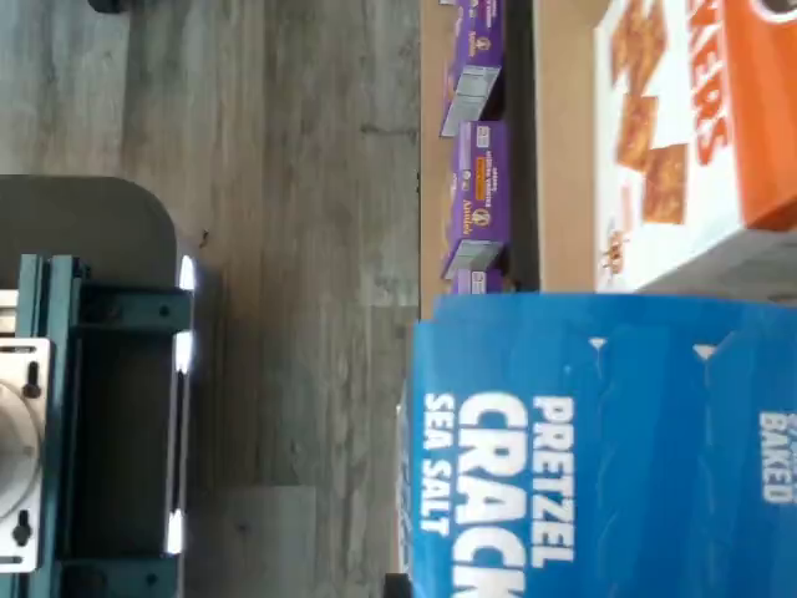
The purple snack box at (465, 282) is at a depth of 81 cm.
